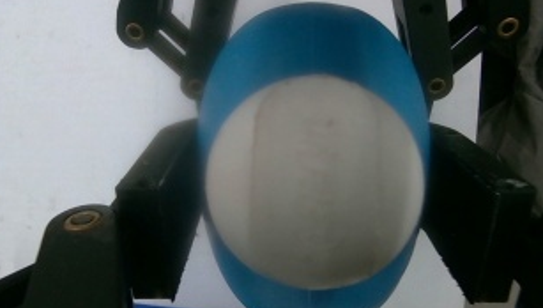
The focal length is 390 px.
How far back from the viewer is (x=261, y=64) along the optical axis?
7.5 centimetres

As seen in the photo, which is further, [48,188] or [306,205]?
[48,188]

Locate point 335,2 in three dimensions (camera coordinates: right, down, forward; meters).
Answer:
(0.058, -0.139, 0.346)

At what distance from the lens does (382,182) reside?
7.2 cm

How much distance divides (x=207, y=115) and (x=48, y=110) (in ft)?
1.226

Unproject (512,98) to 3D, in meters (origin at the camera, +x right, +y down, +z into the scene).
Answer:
(0.319, -0.074, 0.507)

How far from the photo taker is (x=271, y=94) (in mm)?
70

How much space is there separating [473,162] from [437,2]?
4.1 cm

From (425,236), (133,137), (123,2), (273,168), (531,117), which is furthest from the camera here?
(531,117)

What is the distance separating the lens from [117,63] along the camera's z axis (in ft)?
1.227

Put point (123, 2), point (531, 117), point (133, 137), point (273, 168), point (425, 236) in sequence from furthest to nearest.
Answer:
point (531, 117), point (133, 137), point (425, 236), point (123, 2), point (273, 168)

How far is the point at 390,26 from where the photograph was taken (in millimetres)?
343

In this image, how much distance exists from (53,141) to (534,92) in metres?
0.530

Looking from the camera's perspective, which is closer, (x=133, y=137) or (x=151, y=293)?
(x=151, y=293)

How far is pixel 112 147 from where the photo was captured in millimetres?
383

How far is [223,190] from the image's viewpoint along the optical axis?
7.4 centimetres

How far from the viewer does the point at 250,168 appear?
7.2 centimetres

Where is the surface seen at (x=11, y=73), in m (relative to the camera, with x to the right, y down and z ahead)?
(-0.269, -0.083, 0.388)

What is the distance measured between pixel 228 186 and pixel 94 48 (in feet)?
1.191

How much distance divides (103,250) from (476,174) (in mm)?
69

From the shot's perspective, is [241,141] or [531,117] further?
[531,117]

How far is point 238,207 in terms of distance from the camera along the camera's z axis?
7.3 cm

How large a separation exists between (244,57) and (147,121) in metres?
0.319
